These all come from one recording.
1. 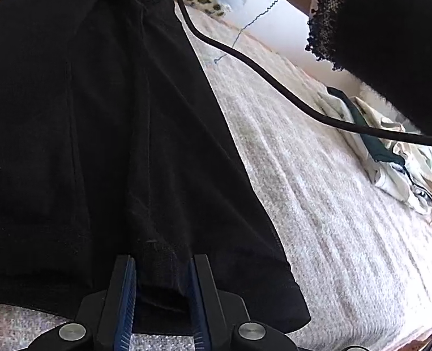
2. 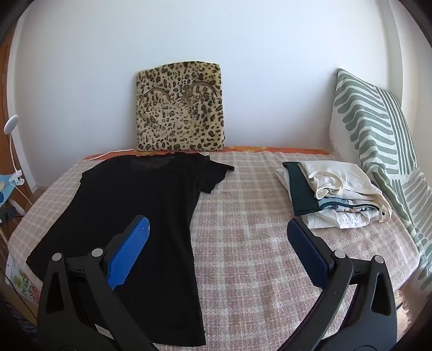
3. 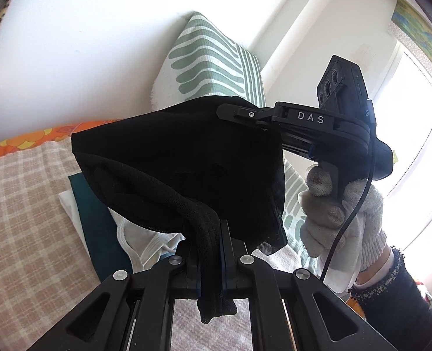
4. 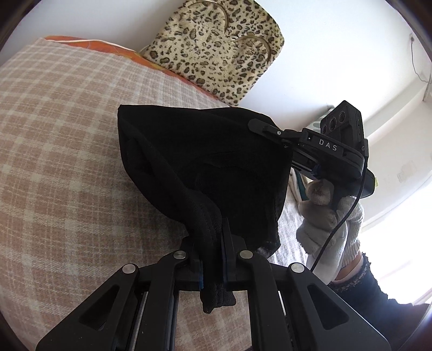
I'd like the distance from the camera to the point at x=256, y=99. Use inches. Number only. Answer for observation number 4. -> 25.0
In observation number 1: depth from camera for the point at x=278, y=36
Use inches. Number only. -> 33.2
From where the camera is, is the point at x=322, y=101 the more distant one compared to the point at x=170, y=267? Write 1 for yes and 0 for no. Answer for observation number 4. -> 1
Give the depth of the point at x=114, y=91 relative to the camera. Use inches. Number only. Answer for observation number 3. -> 17.0
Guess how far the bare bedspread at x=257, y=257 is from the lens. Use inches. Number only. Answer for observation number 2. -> 9.9
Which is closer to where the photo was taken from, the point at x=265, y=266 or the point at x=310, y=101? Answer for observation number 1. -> point at x=265, y=266
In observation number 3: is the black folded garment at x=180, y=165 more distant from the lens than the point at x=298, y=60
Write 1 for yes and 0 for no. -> 0
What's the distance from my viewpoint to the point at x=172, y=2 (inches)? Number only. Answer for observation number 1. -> 20.3
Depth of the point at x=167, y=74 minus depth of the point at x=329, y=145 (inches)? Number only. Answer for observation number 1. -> -7.3
